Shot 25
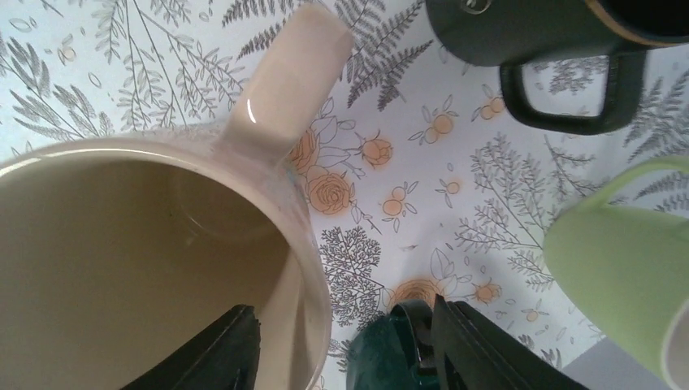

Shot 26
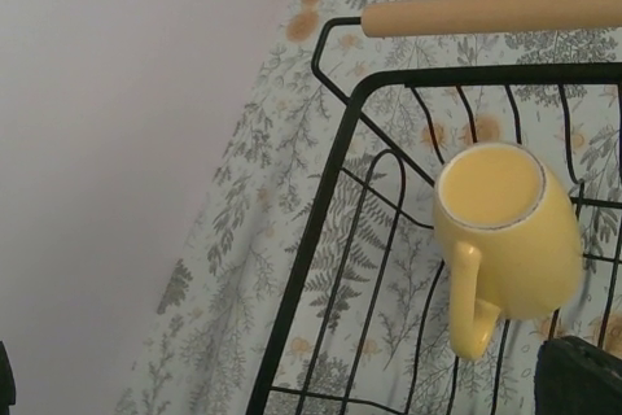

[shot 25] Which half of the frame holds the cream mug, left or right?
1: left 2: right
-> 1
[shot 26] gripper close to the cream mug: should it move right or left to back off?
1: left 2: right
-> 1
